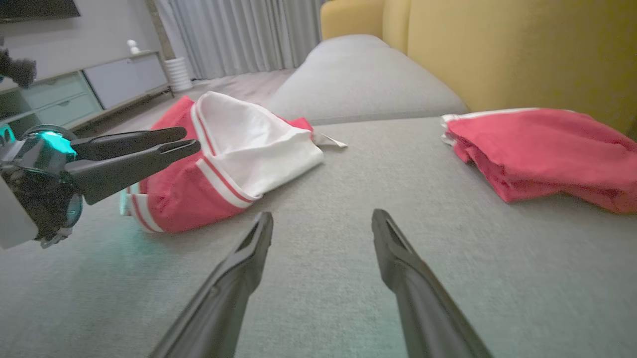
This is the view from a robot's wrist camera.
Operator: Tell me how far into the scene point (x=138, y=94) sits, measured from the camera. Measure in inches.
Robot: 90.2
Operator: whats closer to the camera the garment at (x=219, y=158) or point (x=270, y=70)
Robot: garment at (x=219, y=158)
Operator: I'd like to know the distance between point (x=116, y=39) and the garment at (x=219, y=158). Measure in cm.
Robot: 337.5
